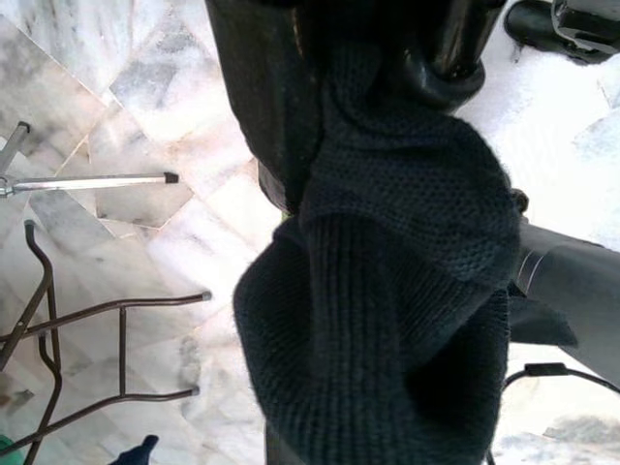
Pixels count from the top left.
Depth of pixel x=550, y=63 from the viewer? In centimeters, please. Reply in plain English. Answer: Looks like 69 cm.
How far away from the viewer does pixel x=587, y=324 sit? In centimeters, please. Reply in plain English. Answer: About 24 cm.
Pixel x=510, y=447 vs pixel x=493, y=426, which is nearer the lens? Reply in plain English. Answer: Pixel x=493, y=426, it seems.
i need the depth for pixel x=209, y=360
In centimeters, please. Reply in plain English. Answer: 119 cm.
